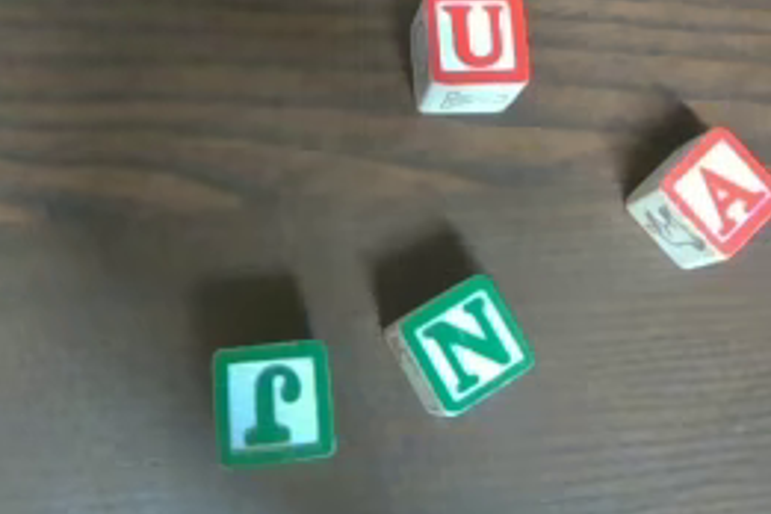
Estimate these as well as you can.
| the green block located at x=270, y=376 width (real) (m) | 0.030 |
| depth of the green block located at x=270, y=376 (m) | 0.253 |
